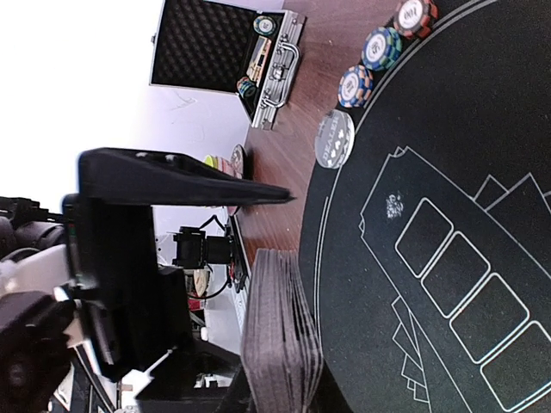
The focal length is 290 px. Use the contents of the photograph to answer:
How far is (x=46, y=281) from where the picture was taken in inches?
4.73

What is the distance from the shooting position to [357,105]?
0.833ft

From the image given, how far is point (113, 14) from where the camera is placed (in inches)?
18.29

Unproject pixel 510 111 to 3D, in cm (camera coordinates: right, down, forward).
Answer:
(12.5, -5.0, 11.9)

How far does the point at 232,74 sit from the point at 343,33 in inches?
15.02

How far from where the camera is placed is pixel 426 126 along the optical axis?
0.180 metres

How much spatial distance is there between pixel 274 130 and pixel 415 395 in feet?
1.388

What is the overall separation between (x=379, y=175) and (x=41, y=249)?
0.247 m

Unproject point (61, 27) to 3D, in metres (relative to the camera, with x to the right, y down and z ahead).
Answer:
(-0.480, -0.390, 0.434)

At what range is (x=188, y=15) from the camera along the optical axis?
1.619 ft

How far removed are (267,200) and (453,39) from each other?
171 millimetres

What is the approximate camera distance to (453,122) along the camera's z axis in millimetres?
158

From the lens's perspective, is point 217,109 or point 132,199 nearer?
point 132,199

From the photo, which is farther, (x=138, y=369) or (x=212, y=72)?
(x=212, y=72)

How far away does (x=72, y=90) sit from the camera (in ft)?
1.716

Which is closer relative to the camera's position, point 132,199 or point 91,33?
point 132,199

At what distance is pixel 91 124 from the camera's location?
586mm
